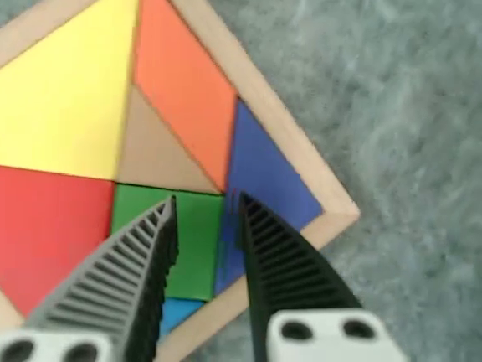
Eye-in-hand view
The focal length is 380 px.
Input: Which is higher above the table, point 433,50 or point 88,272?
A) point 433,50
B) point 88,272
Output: B
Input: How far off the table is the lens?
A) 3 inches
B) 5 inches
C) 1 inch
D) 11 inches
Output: B
